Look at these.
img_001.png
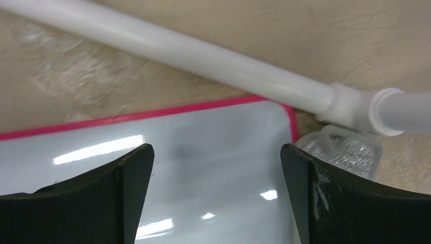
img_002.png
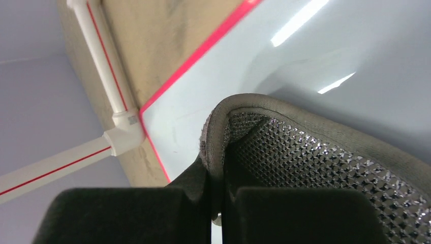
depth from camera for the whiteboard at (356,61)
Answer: It's roughly 76 mm from the lens.
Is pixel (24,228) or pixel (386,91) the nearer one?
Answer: The nearer one is pixel (386,91).
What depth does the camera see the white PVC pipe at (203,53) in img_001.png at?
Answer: The depth is 162 mm.
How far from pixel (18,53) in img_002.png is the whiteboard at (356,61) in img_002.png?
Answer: approx 748 mm
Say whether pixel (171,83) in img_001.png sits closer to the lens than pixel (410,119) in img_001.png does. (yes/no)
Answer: no
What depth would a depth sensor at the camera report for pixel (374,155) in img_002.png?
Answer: 84 mm from the camera.
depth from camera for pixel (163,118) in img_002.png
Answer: Roughly 230 mm from the viewpoint.
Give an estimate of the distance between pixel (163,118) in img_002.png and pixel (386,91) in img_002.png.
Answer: Around 194 mm.
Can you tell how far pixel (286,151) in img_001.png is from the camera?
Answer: Maybe 138 mm.
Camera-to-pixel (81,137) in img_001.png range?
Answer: Roughly 175 mm from the viewpoint.
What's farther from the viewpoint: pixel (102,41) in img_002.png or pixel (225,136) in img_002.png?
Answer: It's pixel (102,41) in img_002.png.
